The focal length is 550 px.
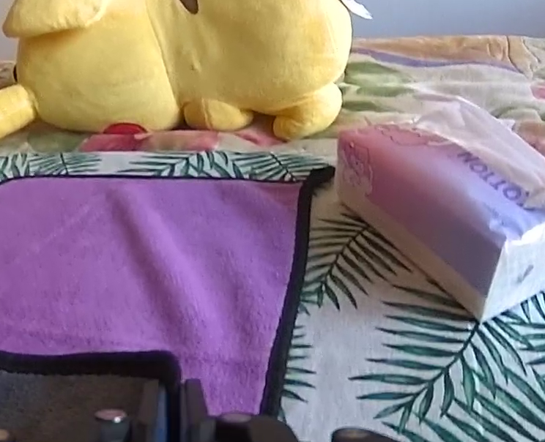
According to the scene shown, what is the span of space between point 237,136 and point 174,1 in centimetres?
15.9

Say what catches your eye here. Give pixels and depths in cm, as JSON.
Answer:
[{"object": "purple tissue pack", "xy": [456, 217], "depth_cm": 28.4}]

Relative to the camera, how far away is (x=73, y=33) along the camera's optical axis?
1.692 ft

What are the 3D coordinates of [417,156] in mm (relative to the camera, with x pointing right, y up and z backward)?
(89, 40, -321)

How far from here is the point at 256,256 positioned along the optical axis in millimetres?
334

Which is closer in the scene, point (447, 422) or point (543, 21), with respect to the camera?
point (447, 422)

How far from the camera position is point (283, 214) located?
1.224 feet

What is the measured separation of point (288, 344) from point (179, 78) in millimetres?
362

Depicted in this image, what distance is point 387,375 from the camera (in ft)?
0.837

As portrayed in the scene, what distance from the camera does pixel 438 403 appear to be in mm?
240

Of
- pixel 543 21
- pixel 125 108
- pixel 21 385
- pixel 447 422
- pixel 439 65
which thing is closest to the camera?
pixel 21 385

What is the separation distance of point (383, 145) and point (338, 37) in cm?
22.5

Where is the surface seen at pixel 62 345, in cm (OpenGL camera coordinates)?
(-11.0, -6.6, -26.7)

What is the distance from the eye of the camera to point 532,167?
0.967 feet

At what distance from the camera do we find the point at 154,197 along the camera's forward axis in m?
0.399

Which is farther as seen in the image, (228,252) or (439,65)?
(439,65)

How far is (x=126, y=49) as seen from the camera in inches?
20.77

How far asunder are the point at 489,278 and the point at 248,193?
0.191 meters
